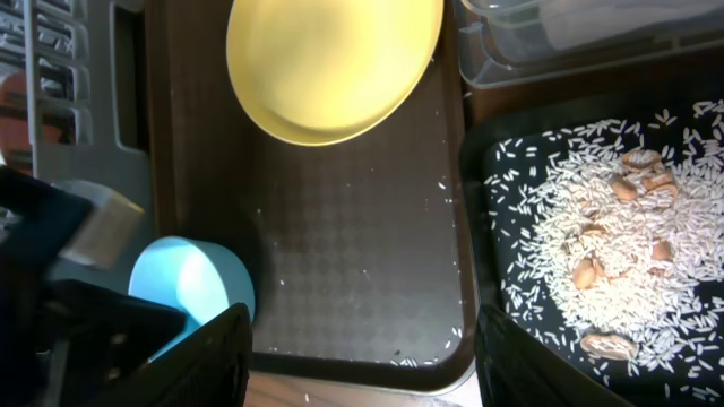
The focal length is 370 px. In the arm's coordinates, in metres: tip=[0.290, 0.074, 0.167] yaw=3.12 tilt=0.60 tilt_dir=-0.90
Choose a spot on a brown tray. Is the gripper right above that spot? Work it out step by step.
Brown tray: at (337, 218)
Going straight down, the gripper lands at: (460, 258)
Offset right in the picture ≈ -0.096 m
Offset up in the picture ≈ 0.027 m
Picture right, in the arm's axes = (cos(yaw), sin(yaw)) = (cos(3.12), sin(3.12)) = (-1.000, 0.022)
Picture up, in the arm's axes = (-sin(yaw), cos(yaw)) = (-0.022, -1.000)
Move = offset right × picture right + offset up × picture up = -0.096 × (-1.000, 0.022) + 0.027 × (-0.022, -1.000) = (0.095, -0.029) m
Goal = tip + move = (0.290, 0.074) + (0.095, -0.029) = (0.385, 0.045) m
Length of the move = √(0.095² + (-0.029)²) = 0.099 m
Lined up (within 0.02 m)? 0.099 ≥ 0.02, so no
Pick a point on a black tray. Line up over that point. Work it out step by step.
Black tray: at (684, 91)
Going straight down, the gripper lands at: (460, 258)
Offset right in the picture ≈ 0.124 m
Offset up in the picture ≈ 0.101 m
Picture right, in the arm's axes = (cos(yaw), sin(yaw)) = (cos(3.12), sin(3.12)) = (-1.000, 0.022)
Picture up, in the arm's axes = (-sin(yaw), cos(yaw)) = (-0.022, -1.000)
Move = offset right × picture right + offset up × picture up = 0.124 × (-1.000, 0.022) + 0.101 × (-0.022, -1.000) = (-0.126, -0.098) m
Goal = tip + move = (0.290, 0.074) + (-0.126, -0.098) = (0.164, -0.024) m
Length of the move = √((-0.126)² + (-0.098)²) = 0.160 m
Lined up before moving (within 0.02 m)? 0.160 ≥ 0.02, so no
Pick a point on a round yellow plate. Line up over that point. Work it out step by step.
Round yellow plate: at (328, 57)
Going straight down, the gripper lands at: (460, 258)
Offset right in the picture ≈ -0.102 m
Offset up in the picture ≈ 0.157 m
Picture right, in the arm's axes = (cos(yaw), sin(yaw)) = (cos(3.12), sin(3.12)) = (-1.000, 0.022)
Picture up, in the arm's axes = (-sin(yaw), cos(yaw)) = (-0.022, -1.000)
Move = offset right × picture right + offset up × picture up = -0.102 × (-1.000, 0.022) + 0.157 × (-0.022, -1.000) = (0.099, -0.159) m
Goal = tip + move = (0.290, 0.074) + (0.099, -0.159) = (0.389, -0.085) m
Length of the move = √(0.099² + (-0.159)²) = 0.187 m
Lined up before moving (within 0.02 m)? 0.187 ≥ 0.02, so no
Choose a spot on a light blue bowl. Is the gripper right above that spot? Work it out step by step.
Light blue bowl: at (189, 276)
Going straight down, the gripper lands at: (460, 258)
Offset right in the picture ≈ -0.254 m
Offset up in the picture ≈ -0.030 m
Picture right, in the arm's axes = (cos(yaw), sin(yaw)) = (cos(3.12), sin(3.12)) = (-1.000, 0.022)
Picture up, in the arm's axes = (-sin(yaw), cos(yaw)) = (-0.022, -1.000)
Move = offset right × picture right + offset up × picture up = -0.254 × (-1.000, 0.022) + (-0.030) × (-0.022, -1.000) = (0.255, 0.024) m
Goal = tip + move = (0.290, 0.074) + (0.255, 0.024) = (0.545, 0.098) m
Length of the move = √(0.255² + 0.024²) = 0.256 m
Lined up (within 0.02 m)? 0.256 ≥ 0.02, so no
